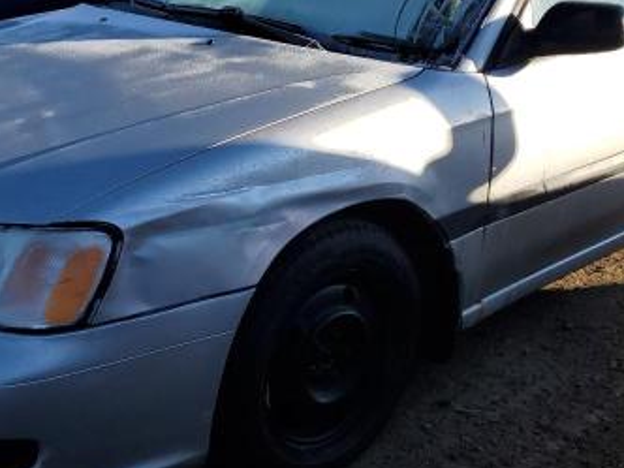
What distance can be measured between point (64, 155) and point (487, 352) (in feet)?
5.86

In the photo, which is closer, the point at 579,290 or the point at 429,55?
the point at 429,55

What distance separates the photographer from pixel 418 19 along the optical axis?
317cm

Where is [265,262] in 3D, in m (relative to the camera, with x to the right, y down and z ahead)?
(-0.11, 0.06, 2.48)

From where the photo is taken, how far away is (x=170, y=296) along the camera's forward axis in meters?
2.33

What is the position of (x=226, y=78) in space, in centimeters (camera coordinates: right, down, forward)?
(-23, -43, 291)

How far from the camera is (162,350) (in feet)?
7.67

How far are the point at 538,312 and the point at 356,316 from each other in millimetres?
1385

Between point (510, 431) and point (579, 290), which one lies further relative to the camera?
point (579, 290)

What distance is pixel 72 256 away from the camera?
2.26 meters

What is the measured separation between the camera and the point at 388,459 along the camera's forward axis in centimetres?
304

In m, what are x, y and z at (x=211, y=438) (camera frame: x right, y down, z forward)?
(-0.24, 0.49, 2.57)

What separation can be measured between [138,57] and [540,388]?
1.63 m

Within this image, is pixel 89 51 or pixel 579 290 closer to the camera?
pixel 89 51

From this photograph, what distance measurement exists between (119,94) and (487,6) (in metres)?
1.12

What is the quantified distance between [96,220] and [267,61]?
38.0 inches

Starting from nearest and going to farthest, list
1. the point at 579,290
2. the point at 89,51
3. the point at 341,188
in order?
the point at 341,188
the point at 89,51
the point at 579,290

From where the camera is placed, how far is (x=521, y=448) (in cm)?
311

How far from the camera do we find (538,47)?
311 cm

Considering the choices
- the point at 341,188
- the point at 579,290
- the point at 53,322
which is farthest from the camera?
the point at 579,290

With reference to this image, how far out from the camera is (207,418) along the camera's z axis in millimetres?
2485

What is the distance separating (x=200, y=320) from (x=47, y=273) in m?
0.35

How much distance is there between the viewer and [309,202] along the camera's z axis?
2.57 m
